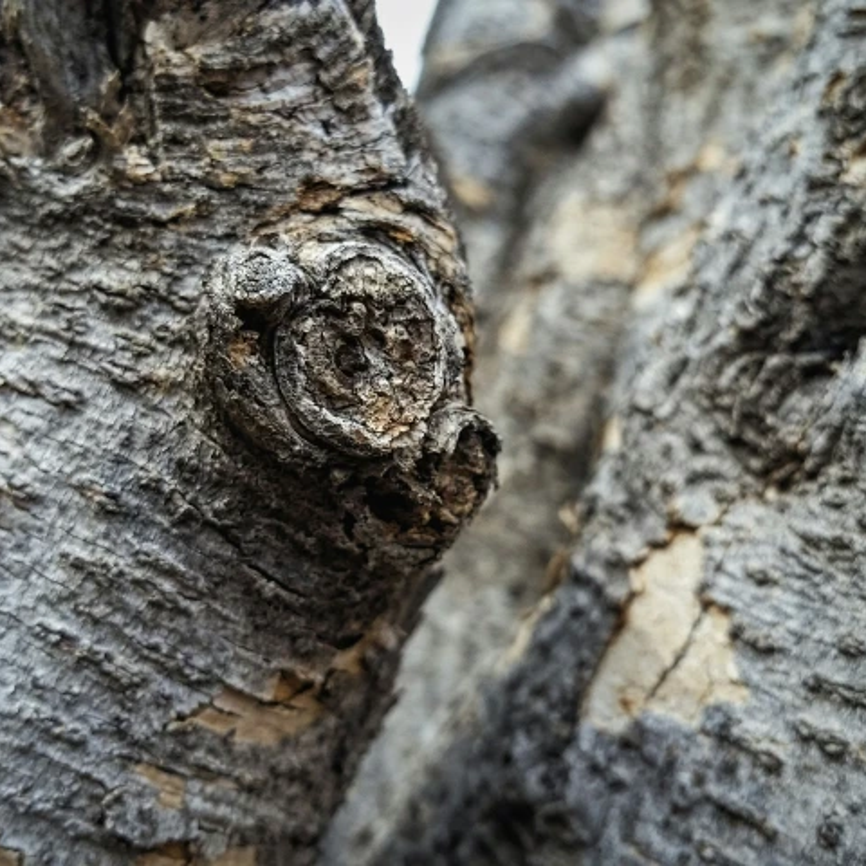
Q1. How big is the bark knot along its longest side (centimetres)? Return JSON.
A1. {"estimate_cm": 5.3}

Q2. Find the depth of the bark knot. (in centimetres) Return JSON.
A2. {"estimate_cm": 18.7}

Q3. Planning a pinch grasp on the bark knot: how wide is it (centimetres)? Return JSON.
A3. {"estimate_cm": 3.6}

